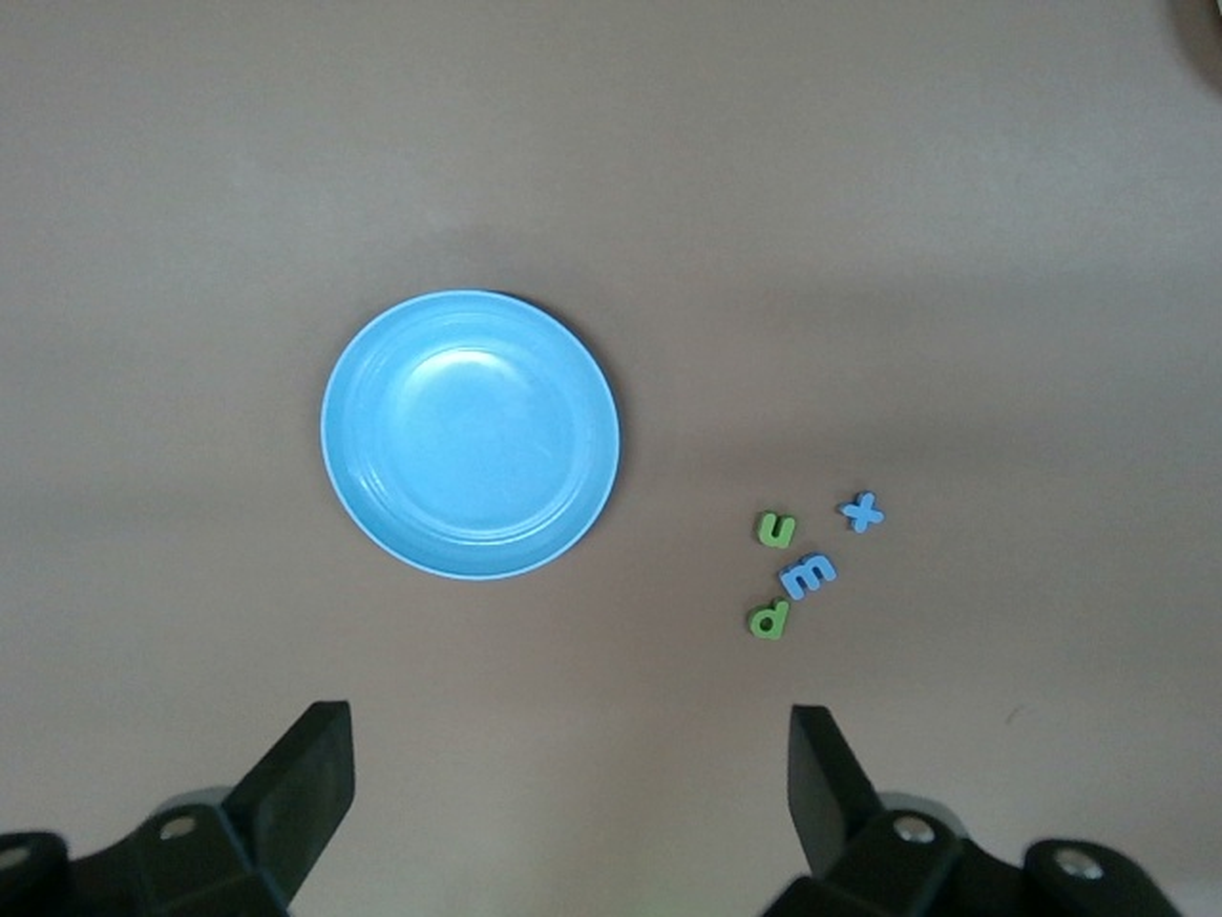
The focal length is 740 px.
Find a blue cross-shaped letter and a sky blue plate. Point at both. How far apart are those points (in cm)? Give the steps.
Blue cross-shaped letter: at (860, 514), depth ≈ 53.0 cm
Sky blue plate: at (472, 425), depth ≈ 51.3 cm
Gap across the image ≈ 28.2 cm
Depth gap = 53.0 - 51.3 = 1.7 cm
Total distance = √(gap across the image² + depth gap²) = √(28.2² + 1.7²) = 28.3 cm
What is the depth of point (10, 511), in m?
0.534
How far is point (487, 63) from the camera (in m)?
0.456
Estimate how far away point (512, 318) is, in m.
0.489
